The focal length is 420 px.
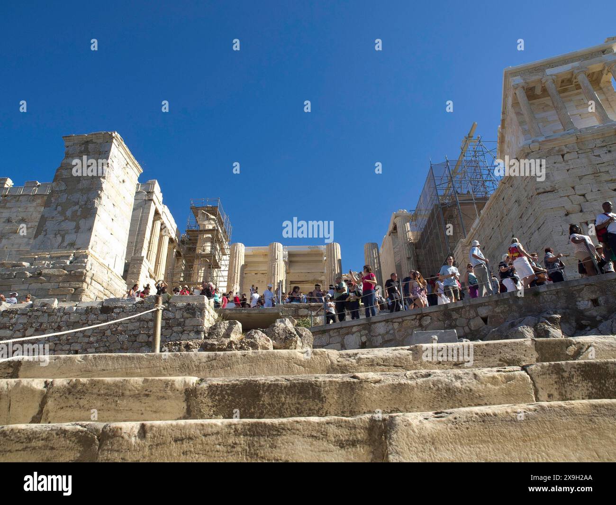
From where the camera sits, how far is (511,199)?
13984 millimetres

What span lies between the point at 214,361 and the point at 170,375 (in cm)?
40

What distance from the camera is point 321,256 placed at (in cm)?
2888

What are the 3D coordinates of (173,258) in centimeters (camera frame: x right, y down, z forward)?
(-796, 34, 2492)

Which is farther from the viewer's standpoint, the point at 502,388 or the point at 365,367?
the point at 365,367

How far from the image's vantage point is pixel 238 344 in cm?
573

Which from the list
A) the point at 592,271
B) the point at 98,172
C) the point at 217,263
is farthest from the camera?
the point at 217,263

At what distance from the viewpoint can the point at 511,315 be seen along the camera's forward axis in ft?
27.6

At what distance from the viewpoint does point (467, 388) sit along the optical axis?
298 cm

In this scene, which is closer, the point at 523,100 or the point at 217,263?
the point at 523,100

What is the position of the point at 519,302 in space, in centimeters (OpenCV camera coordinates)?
(423, 100, 845)

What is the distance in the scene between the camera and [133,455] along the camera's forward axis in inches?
99.4

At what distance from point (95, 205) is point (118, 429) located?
33.0 ft

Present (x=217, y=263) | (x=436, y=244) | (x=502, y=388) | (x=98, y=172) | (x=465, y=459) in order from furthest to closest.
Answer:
(x=217, y=263) → (x=436, y=244) → (x=98, y=172) → (x=502, y=388) → (x=465, y=459)

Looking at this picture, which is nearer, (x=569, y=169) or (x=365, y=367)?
(x=365, y=367)

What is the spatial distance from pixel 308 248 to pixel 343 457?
26006 millimetres

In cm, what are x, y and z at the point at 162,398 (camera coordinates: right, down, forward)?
(-110, 110, 318)

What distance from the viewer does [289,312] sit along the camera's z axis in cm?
1180

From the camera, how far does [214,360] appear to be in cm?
396

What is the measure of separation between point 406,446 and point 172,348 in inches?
262

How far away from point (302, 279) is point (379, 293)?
639 inches

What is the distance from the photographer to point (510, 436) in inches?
95.7

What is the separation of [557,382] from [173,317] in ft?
27.8
